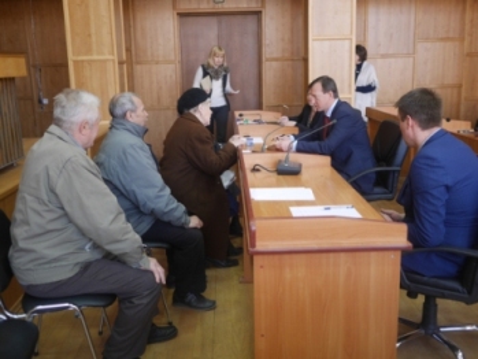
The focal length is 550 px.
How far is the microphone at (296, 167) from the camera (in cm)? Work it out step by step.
Opposite edges: (331, 120), (292, 174)
Actual size parallel to the image plane ≈ 42.1 cm
Apparent size = √((331 − 292)² + (174 − 120)²) = 67 px
Distance from the camera = focal length × actual size ÷ apparent size = 550 × 42.1 ÷ 67 = 345.6 cm
